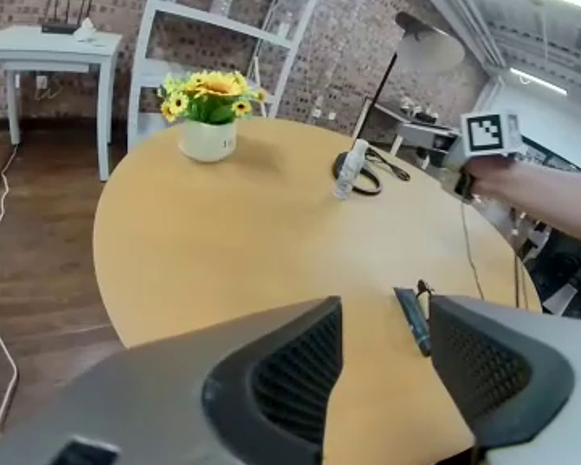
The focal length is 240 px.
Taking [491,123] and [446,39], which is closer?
[491,123]

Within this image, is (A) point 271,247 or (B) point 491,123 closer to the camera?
(B) point 491,123

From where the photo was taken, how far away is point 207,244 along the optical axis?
1.206 feet

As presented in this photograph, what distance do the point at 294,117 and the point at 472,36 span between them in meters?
3.704

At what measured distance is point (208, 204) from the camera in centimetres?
43.0

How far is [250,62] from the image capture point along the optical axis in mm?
1981

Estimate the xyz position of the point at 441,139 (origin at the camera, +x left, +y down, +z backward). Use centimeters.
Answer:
(-22.6, -13.9, -30.2)

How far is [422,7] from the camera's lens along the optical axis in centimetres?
205.9

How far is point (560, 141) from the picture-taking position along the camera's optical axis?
2614 millimetres

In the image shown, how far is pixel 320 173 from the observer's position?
61.7 cm

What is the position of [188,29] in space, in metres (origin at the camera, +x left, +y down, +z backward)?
(0.958, -1.507, -1.588)

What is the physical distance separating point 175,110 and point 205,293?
310mm

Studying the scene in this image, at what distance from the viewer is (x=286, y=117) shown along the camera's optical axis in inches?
101.72

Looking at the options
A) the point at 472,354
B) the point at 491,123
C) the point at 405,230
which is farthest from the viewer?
the point at 405,230

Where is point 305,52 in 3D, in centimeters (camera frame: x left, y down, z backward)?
(-3.7, -181.4, -210.0)

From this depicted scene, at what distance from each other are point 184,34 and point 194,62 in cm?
24.3

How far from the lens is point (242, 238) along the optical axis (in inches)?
15.47

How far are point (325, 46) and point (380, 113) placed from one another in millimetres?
1509

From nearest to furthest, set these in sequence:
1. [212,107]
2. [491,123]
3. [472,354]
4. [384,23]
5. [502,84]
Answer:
[472,354] < [491,123] < [212,107] < [384,23] < [502,84]

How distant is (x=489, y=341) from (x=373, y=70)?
11.259 ft

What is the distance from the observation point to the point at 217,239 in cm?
37.9

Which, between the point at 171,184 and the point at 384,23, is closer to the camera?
the point at 171,184

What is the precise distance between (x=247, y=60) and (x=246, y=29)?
777 mm
